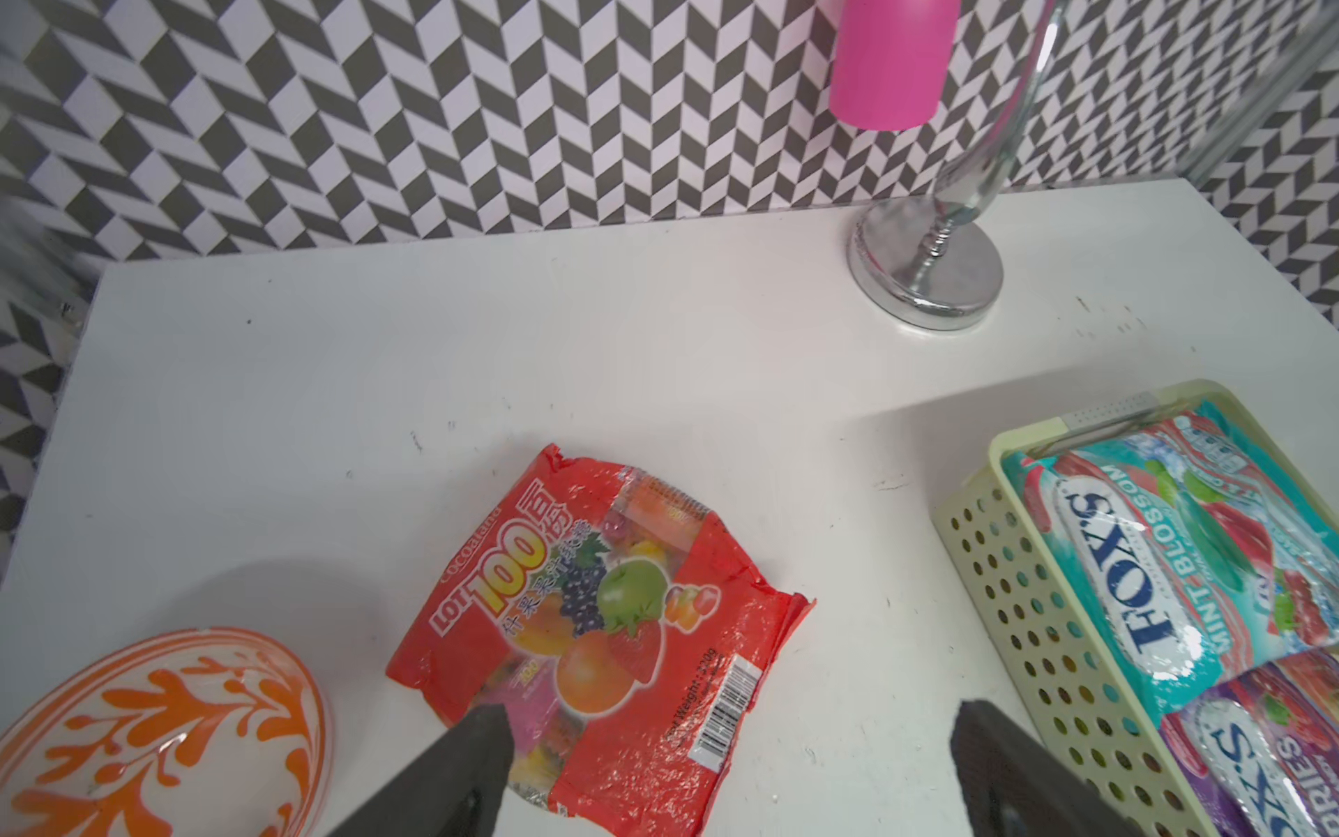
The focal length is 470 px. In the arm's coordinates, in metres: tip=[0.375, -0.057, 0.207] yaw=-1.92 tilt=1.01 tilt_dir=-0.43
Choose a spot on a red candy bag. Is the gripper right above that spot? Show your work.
Red candy bag: pixel (602, 614)
Where the gripper would land: (667, 729)
Offset right in the picture ≈ -0.035 m
Offset up in the picture ≈ 0.048 m
Picture right, in the arm's axes = (cos(yaw), sin(yaw)) = (cos(-1.92), sin(-1.92)) = (-0.342, -0.940)
Picture up, in the arm's axes = (-sin(yaw), cos(yaw)) = (0.940, -0.342)
Move = offset right · picture right + offset up · picture up = -0.035 · (-0.342, -0.940) + 0.048 · (0.940, -0.342) = (0.057, 0.016) m
New position = tip + move = (0.375, -0.057) + (0.057, 0.016) = (0.432, -0.041) m
Length of the move = √(0.057² + 0.016²) = 0.059 m
Lined up (within 0.02 m)? 0.059 ≥ 0.02, so no
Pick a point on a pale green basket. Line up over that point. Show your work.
Pale green basket: pixel (1099, 734)
Where the gripper would land: (667, 729)
Offset right in the picture ≈ 0.221 m
Offset up in the picture ≈ -0.002 m
Picture right, in the arm's axes = (cos(yaw), sin(yaw)) = (cos(-1.92), sin(-1.92)) = (-0.342, -0.940)
Picture up, in the arm's axes = (-sin(yaw), cos(yaw)) = (0.940, -0.342)
Move = offset right · picture right + offset up · picture up = 0.221 · (-0.342, -0.940) + (-0.002) · (0.940, -0.342) = (-0.077, -0.207) m
New position = tip + move = (0.375, -0.057) + (-0.077, -0.207) = (0.298, -0.264) m
Length of the move = √((-0.077)² + (-0.207)²) = 0.221 m
Lined up already (within 0.02 m)? 0.221 ≥ 0.02, so no
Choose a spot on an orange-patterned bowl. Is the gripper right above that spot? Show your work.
Orange-patterned bowl: pixel (178, 739)
Where the gripper would land: (667, 729)
Offset right in the picture ≈ -0.221 m
Offset up in the picture ≈ -0.004 m
Picture right, in the arm's axes = (cos(yaw), sin(yaw)) = (cos(-1.92), sin(-1.92)) = (-0.342, -0.940)
Picture up, in the arm's axes = (-sin(yaw), cos(yaw)) = (0.940, -0.342)
Move = offset right · picture right + offset up · picture up = -0.221 · (-0.342, -0.940) + (-0.004) · (0.940, -0.342) = (0.072, 0.209) m
New position = tip + move = (0.375, -0.057) + (0.072, 0.209) = (0.447, 0.152) m
Length of the move = √(0.072² + 0.209²) = 0.221 m
Lined up (within 0.02 m)? 0.221 ≥ 0.02, so no
